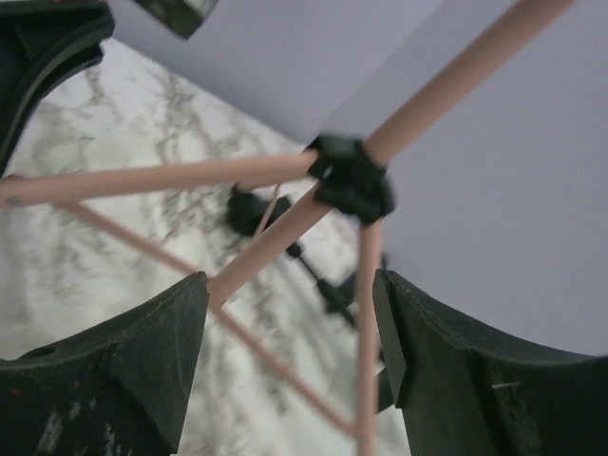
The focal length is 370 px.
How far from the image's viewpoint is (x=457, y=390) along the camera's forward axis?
0.234 ft

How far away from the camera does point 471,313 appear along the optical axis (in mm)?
584

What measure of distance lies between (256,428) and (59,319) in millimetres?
179

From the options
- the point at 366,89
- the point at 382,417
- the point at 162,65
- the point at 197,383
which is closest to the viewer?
the point at 197,383

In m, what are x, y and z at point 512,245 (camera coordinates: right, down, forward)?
(0.316, 0.023, 0.569)

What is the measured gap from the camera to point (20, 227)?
10.81 inches

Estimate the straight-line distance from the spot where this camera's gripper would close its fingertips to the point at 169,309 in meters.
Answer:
0.05

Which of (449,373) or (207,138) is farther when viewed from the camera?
(207,138)

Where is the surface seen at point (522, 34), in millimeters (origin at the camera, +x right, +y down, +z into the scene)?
(101, -93, 173)

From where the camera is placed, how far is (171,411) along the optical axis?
108mm

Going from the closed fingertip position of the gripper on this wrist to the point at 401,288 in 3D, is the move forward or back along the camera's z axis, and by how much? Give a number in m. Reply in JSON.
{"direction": "back", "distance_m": 0.030}

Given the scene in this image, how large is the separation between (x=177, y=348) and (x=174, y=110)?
49.8cm

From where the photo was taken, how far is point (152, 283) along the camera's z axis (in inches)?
13.04

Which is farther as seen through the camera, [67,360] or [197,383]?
[197,383]

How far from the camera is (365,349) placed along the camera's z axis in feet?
0.77

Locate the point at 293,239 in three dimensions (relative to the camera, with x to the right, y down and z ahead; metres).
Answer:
(-0.010, 0.006, 0.258)

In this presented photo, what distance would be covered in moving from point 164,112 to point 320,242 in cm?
30.9

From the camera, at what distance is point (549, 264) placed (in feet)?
1.75

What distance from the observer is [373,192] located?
214 mm

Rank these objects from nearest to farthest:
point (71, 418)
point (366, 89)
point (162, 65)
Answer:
point (71, 418), point (162, 65), point (366, 89)

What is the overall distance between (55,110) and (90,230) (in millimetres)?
148

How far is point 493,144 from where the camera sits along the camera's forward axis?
2.041 ft

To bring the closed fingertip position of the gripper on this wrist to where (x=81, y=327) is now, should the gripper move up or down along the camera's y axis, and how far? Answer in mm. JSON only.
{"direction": "down", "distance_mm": 50}

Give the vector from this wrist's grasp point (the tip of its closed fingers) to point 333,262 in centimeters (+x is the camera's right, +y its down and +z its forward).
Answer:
(5.0, 3.3, 46.9)

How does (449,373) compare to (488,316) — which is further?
(488,316)

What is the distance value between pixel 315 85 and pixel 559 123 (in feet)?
1.50

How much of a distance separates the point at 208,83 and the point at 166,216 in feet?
1.33
